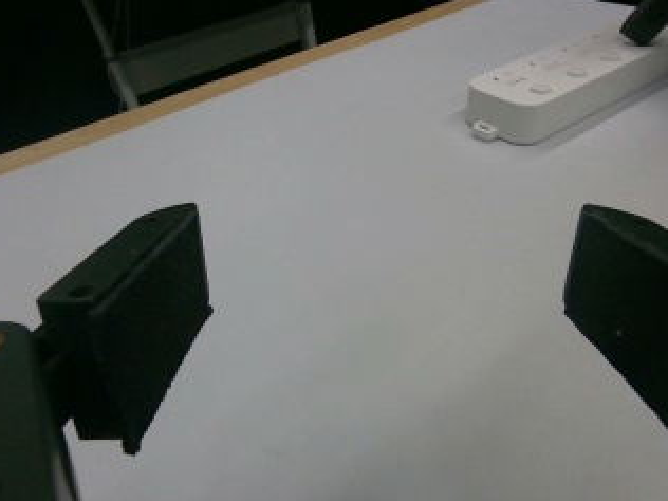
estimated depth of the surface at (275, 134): 40.5 centimeters
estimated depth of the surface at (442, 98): 41.6 centimeters
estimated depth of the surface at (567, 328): 21.0 centimeters
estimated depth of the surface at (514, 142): 33.7 centimeters
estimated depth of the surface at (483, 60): 47.5 centimeters
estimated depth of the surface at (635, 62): 35.2 centimeters
